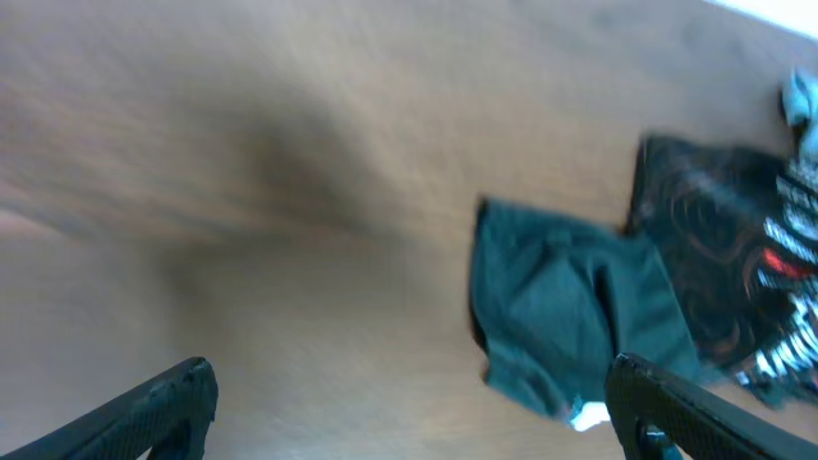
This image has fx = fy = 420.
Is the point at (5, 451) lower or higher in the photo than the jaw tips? In the photo, the point at (5, 451) appears lower than the jaw tips.
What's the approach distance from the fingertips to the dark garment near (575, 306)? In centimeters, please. Still 16.4 centimeters.
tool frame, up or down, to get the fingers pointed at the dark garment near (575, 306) Move down.
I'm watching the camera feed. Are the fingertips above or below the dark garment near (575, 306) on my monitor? The fingertips appear below the dark garment near (575, 306) in the photo.
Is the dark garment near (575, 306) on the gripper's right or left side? Right, as far as I can tell.
